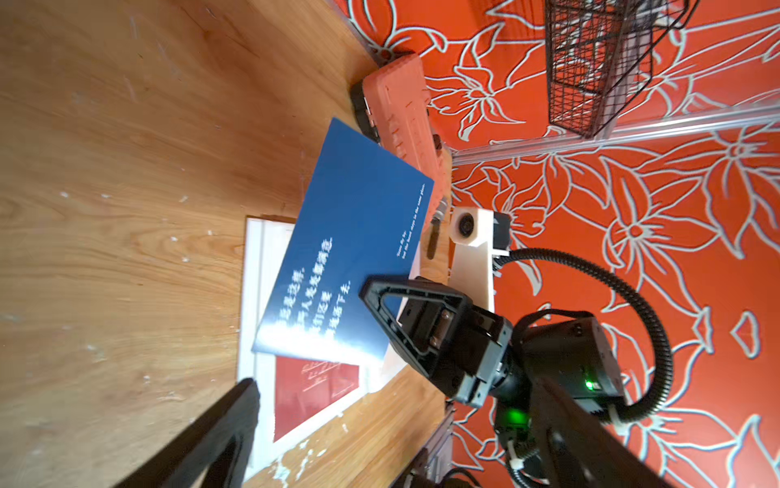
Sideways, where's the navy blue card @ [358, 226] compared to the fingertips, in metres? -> Left by 0.026 m
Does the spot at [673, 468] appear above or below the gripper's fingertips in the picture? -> Below
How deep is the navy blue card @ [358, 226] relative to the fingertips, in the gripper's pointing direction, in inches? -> 4.7 in
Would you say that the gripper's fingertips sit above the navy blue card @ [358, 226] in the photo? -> No
